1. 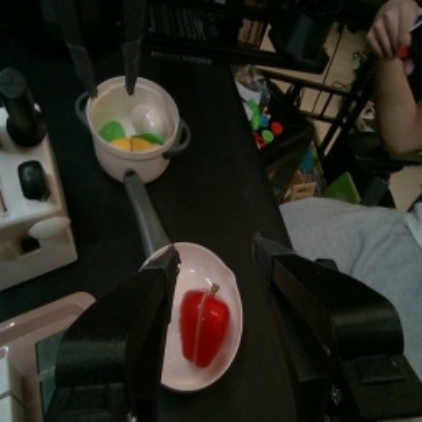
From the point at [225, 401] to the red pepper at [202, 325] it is 7.2 centimetres.
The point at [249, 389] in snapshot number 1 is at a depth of 26.5 centimetres.
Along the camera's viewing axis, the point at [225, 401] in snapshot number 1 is 25.5 centimetres out.
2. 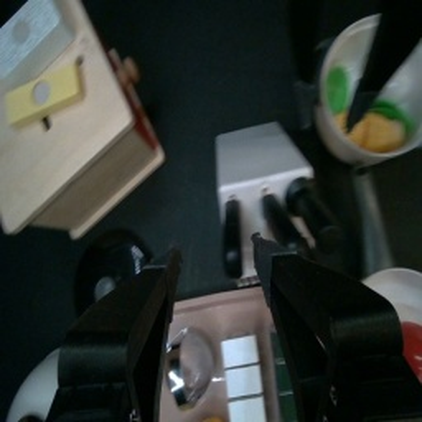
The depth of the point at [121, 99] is 21.7 centimetres.
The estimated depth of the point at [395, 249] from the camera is 29.1 centimetres.
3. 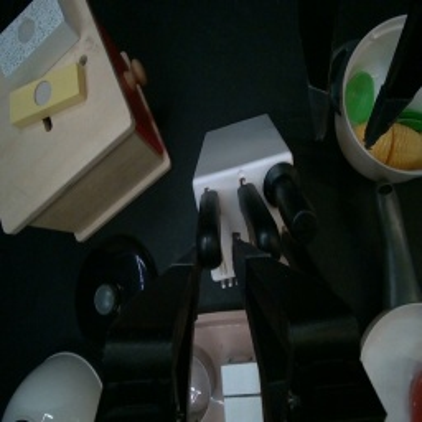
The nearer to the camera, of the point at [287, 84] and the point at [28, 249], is the point at [287, 84].
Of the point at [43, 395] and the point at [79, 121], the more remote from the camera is the point at [43, 395].
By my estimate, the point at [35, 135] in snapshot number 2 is 22.7 centimetres from the camera.
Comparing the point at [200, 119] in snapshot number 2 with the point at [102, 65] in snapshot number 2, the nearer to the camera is the point at [102, 65] in snapshot number 2.
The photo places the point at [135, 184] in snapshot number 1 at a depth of 30.9 centimetres.
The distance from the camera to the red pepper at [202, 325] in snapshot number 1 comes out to 23.2 centimetres.
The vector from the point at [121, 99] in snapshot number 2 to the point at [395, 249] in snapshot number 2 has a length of 31.1 centimetres.
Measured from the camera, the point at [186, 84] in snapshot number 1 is 46.5 centimetres away.
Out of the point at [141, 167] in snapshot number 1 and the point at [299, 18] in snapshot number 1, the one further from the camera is the point at [299, 18] in snapshot number 1.
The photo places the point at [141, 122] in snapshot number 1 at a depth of 36.3 centimetres.
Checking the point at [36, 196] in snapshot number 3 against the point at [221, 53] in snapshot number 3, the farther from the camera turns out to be the point at [221, 53] in snapshot number 3.
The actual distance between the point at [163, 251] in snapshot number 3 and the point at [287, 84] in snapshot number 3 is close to 21.2 centimetres.
